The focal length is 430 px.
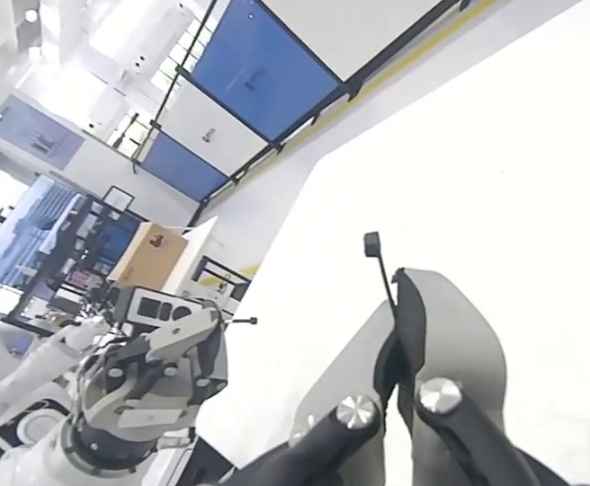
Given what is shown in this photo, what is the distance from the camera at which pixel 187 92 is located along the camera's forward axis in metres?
4.092

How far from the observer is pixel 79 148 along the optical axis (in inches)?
208.66

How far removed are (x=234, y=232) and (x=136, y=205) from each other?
1954 millimetres

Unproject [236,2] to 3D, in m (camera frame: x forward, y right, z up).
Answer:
(3.118, -0.293, 1.547)

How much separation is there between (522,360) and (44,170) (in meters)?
5.652

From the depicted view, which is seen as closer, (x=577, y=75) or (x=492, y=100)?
(x=577, y=75)

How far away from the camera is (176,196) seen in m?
5.586

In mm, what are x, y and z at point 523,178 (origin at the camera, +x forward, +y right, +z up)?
(335, 208, 61)

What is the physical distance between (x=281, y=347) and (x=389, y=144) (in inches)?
13.37

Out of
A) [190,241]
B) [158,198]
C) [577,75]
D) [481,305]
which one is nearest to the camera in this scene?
[481,305]

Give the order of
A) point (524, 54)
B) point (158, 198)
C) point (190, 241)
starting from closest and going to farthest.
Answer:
point (524, 54)
point (190, 241)
point (158, 198)

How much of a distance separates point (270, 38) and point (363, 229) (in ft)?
9.910

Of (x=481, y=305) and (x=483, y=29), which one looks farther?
(x=483, y=29)

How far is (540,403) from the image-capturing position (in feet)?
0.669

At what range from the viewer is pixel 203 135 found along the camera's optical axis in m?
4.516

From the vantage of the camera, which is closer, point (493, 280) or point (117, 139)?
point (493, 280)

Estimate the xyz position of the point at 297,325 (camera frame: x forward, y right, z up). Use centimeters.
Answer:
(55.9, 1.2, -11.3)

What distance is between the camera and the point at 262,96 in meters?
3.744

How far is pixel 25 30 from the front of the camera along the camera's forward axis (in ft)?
19.535

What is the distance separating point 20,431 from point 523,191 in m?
1.883

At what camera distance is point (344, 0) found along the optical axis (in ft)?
8.960

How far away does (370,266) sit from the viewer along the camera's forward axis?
0.481m

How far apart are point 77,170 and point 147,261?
3836mm
